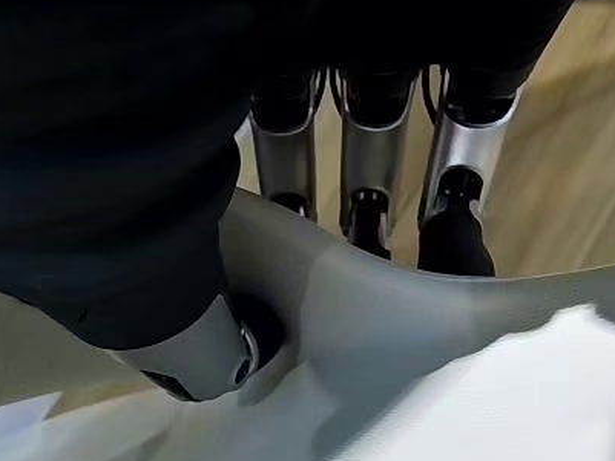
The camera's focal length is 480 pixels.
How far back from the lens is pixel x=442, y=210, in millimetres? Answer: Approx. 129 millimetres
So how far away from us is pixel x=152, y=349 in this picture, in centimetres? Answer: Approx. 8.9 centimetres
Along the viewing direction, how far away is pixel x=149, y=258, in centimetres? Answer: Approx. 6.9 centimetres
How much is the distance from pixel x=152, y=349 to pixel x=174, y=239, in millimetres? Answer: Approx. 30 millimetres
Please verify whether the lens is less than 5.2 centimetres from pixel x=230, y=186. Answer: No
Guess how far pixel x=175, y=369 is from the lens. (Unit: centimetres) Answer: Approx. 9.6 centimetres
